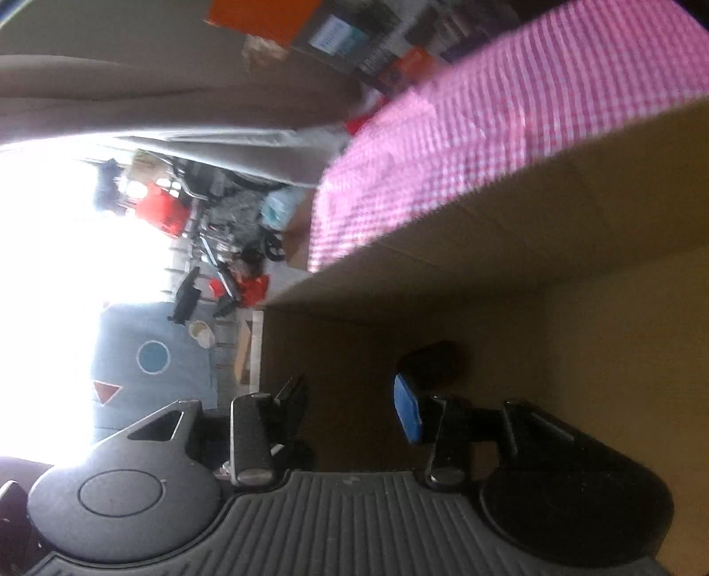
For this image, determine the depth of pixel (470, 353). Use inches. No need to be exact. Number only.

7

For this image, determine the depth of the pink checked cloth located at (510, 133). Use inches. No need to be exact. Number only.

7

For this image, determine the depth of pixel (75, 332). Use inches. No need to be exact. Number only.

54

For this image, determine the depth of pixel (580, 310). Use inches. No need to be exact. Number only.

5

For this image, determine the depth of pixel (76, 380). Use inches. No need to be exact. Number only.

53

For this image, determine the depth of pixel (219, 221). Use inches. No need to be exact. Number only.

51

In terms of distance to the camera, which is greater: pixel (538, 268) or pixel (385, 371)?

pixel (385, 371)

Not the pixel distance, the real one: how far is pixel (385, 371) from pixel (580, 310)? Use inches. No need to be exact. Number only.

6

